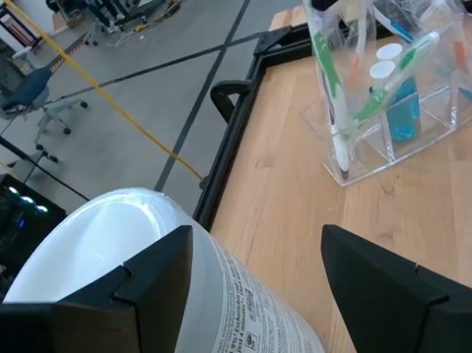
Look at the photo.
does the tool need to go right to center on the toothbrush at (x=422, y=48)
Yep.
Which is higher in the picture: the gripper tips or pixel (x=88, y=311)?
The gripper tips.
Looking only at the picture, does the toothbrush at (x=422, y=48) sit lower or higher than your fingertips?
Higher.
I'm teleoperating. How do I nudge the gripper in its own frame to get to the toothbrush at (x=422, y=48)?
Right: 153 millimetres; up: 69 millimetres; forward: 190 millimetres.
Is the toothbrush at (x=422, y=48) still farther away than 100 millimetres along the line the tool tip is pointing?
Yep.
